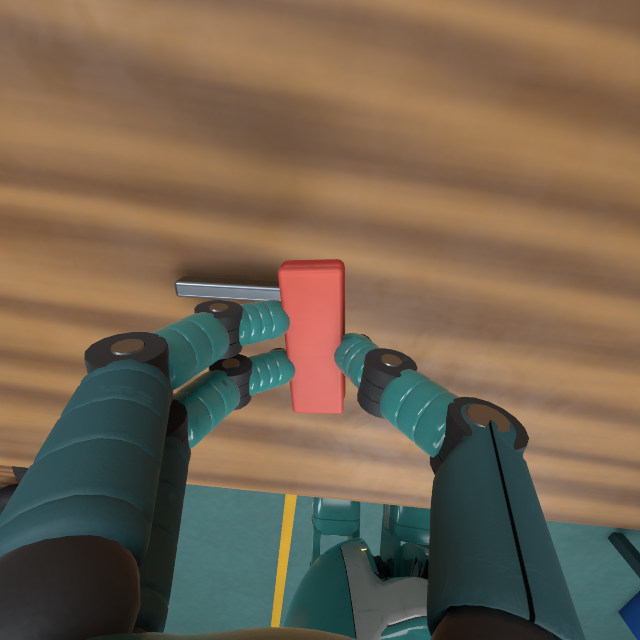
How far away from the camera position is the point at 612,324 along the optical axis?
0.22 metres

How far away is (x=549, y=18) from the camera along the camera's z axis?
151 millimetres

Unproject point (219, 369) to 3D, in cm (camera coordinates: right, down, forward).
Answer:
(-3.7, 1.8, 10.8)

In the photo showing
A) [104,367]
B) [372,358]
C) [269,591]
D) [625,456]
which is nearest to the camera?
[104,367]

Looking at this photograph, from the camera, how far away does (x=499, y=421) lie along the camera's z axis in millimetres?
78

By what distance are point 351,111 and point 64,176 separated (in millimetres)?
183

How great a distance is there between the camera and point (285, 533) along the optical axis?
1.69 metres

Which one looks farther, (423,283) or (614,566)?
(614,566)

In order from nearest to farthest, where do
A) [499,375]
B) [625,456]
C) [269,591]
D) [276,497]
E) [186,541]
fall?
[499,375], [625,456], [276,497], [186,541], [269,591]

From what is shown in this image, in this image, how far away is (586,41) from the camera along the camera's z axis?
15.4 centimetres

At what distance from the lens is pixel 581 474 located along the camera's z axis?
282 mm

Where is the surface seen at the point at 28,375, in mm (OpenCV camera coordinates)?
(-246, 47, 248)

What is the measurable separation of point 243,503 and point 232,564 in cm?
59.3

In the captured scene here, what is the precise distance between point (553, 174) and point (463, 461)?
0.20m

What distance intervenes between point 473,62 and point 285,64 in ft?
0.33

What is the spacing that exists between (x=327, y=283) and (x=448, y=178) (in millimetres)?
130

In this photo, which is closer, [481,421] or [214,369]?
[481,421]

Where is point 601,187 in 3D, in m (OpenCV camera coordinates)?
(0.174, -0.082, 0.182)

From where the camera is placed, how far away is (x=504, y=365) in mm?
235

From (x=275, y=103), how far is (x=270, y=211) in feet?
0.19

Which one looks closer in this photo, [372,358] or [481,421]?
[481,421]

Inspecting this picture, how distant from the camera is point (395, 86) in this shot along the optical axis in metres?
0.16

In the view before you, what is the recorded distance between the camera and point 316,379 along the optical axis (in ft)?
0.42
